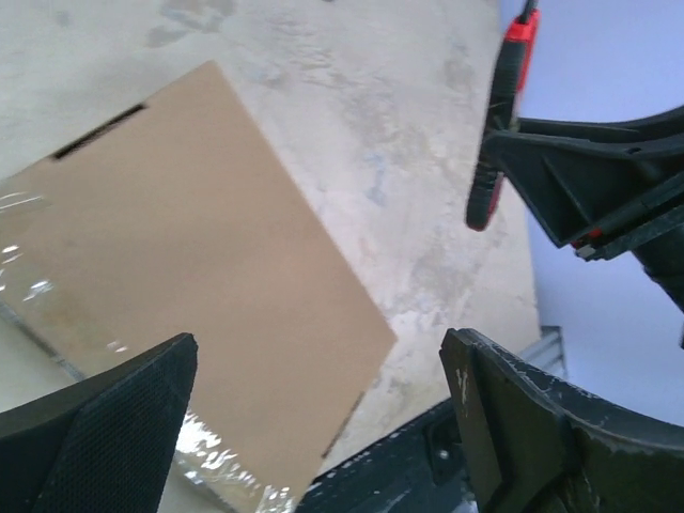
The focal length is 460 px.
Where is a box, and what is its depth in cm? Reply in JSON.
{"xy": [151, 237], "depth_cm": 25.6}
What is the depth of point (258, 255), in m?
0.304
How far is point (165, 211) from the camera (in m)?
0.262
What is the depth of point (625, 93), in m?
0.660
